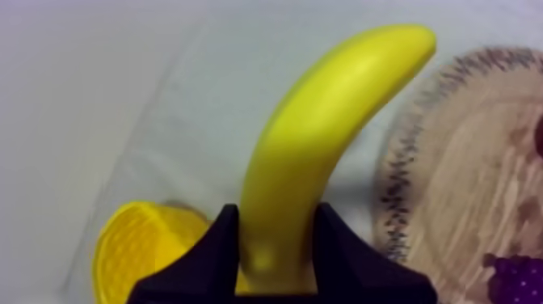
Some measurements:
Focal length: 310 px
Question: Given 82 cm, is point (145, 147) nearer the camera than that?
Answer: Yes

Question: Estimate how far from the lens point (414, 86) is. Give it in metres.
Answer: Approx. 0.312 m

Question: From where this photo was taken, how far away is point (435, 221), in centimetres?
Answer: Approx. 29.0 cm

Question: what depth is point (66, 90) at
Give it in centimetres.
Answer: Approx. 35.2 cm

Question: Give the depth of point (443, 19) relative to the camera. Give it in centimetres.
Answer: Approx. 30.0 cm

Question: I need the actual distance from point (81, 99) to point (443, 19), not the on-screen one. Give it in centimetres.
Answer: Approx. 48.3 cm

